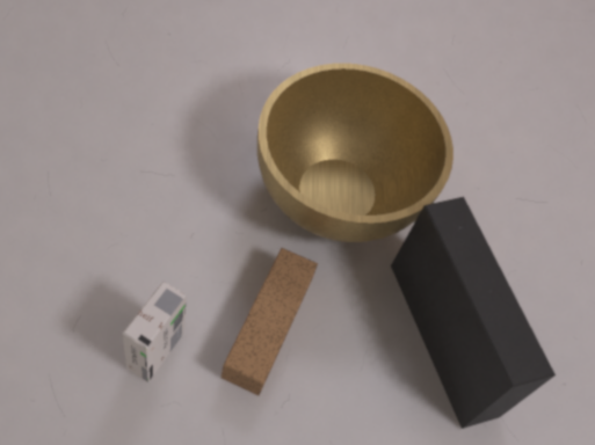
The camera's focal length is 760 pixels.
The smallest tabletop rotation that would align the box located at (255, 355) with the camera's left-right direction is 68 degrees.
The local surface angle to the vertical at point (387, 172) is 47 degrees.
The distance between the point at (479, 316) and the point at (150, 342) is 6 inches.
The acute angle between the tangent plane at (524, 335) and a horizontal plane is 0 degrees.
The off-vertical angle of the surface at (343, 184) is 90 degrees.
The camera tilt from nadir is 32 degrees.
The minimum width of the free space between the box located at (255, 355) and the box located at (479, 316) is 2 inches.
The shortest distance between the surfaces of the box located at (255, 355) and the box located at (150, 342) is 1 inch.
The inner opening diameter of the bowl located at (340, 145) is 4 inches.
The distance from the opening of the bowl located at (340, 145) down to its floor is 2 inches.
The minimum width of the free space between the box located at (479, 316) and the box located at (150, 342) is 5 inches.
